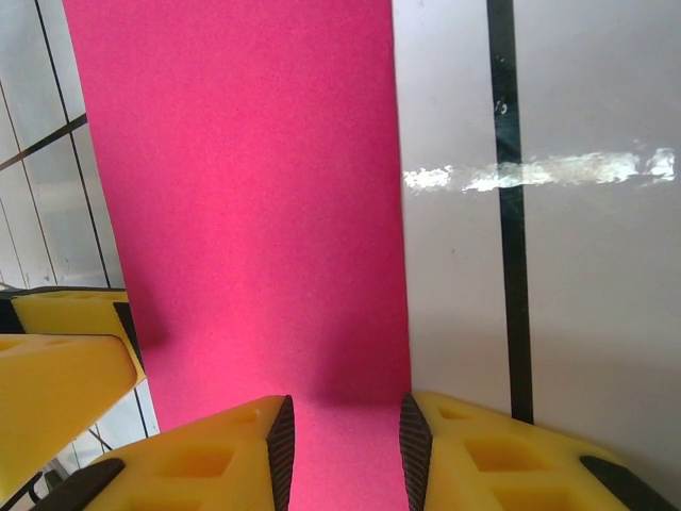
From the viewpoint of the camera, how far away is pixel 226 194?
110mm

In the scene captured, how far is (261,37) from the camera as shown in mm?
92

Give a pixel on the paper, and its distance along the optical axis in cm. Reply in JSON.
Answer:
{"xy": [246, 192], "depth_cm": 10.6}

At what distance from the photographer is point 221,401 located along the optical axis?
0.436ft

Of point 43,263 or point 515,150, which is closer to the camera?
point 515,150

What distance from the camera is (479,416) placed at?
0.076m

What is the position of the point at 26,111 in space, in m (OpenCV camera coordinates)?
(-0.175, -0.083, 0.231)

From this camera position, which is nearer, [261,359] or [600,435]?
[600,435]

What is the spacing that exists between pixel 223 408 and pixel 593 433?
0.340 ft

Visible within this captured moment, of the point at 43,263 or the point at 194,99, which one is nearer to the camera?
the point at 194,99

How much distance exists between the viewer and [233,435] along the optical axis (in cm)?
7.1

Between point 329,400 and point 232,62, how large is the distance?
86 mm

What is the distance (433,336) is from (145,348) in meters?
0.111

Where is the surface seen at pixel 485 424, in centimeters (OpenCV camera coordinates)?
(2.6, 2.9, 7.3)

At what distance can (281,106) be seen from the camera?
0.308 ft

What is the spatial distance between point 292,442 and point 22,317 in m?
0.123

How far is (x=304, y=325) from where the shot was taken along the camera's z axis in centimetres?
10.6

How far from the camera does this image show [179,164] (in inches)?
4.60
